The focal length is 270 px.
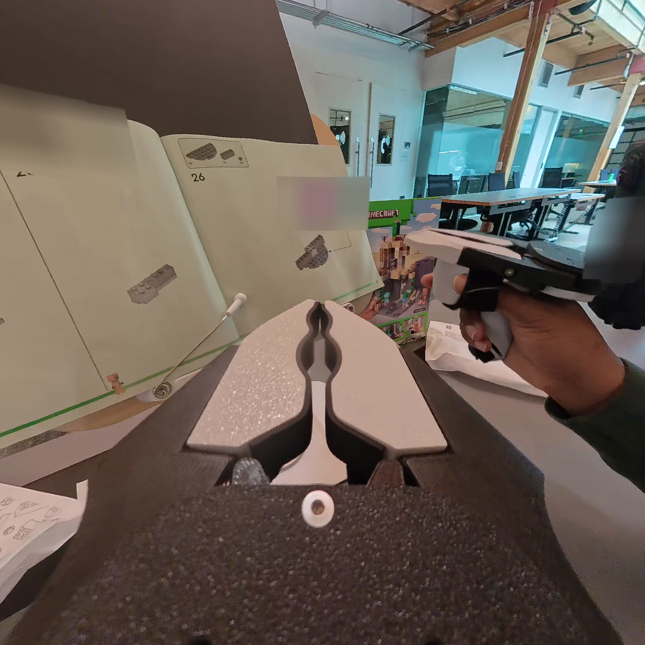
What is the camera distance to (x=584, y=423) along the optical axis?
0.217m

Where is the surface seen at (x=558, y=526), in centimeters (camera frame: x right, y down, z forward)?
(22.7, 19.7, 26.1)

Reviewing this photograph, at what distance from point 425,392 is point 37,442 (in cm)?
55.4

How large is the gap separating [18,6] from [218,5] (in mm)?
153

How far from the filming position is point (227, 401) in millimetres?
74

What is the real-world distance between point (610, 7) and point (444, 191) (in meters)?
3.839

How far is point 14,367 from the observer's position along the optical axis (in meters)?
0.157

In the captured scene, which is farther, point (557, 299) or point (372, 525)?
point (557, 299)

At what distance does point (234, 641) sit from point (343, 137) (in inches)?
222.62

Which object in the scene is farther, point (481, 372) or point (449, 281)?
point (481, 372)

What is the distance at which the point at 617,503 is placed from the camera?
27.8cm

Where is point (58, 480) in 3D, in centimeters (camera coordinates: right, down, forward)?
(-30.1, 18.1, 30.9)

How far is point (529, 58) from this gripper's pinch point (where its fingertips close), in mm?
5949

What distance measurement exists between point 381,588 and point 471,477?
0.030m

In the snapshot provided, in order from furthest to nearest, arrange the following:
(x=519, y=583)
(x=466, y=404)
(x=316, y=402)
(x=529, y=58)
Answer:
1. (x=529, y=58)
2. (x=316, y=402)
3. (x=466, y=404)
4. (x=519, y=583)

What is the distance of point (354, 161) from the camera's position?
4.986m

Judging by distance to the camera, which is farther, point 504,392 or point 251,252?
point 504,392

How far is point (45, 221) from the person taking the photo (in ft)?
0.531

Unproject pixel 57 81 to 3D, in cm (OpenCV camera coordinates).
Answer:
(-17.2, -15.6, 17.5)

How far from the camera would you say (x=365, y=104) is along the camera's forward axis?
15.128ft

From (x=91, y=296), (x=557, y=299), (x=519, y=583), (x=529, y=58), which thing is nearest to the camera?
(x=519, y=583)

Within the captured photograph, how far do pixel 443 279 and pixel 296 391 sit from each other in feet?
0.691

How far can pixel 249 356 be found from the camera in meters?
0.090

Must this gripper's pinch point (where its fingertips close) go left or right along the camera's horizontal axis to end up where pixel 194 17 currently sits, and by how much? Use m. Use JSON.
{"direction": "left", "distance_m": 0.108}

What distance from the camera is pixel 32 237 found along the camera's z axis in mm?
160

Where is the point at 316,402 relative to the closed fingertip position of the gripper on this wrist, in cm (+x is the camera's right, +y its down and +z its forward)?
(-0.7, 13.0, 26.1)

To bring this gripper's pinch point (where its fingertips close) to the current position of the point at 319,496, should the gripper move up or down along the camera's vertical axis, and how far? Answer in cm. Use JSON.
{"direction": "down", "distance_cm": 4.2}
